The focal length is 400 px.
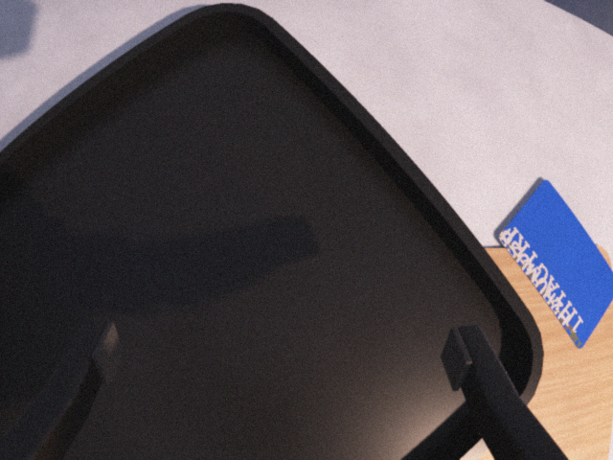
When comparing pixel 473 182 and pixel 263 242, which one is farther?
pixel 473 182

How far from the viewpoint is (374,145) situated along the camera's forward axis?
0.18 metres

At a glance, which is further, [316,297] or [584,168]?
[584,168]

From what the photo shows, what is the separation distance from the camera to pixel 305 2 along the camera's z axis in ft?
0.72

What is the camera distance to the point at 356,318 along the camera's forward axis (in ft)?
0.58

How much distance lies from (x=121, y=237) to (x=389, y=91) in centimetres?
16.0

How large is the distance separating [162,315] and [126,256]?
0.03 meters

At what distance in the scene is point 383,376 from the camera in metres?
0.17

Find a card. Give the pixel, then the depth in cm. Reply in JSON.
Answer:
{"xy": [561, 262], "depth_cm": 19.5}

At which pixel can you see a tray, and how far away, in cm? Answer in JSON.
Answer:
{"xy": [211, 266], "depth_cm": 17.7}

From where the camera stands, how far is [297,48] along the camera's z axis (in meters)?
0.19

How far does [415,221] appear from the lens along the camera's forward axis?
19.0 centimetres

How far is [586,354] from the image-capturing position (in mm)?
186

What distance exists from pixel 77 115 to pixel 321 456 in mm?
210

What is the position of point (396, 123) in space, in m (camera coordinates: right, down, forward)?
(0.048, -0.057, 0.207)

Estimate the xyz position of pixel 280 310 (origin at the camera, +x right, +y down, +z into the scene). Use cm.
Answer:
(-1.2, 3.6, 17.6)

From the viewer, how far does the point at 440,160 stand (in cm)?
20.4

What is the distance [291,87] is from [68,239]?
5.43 inches
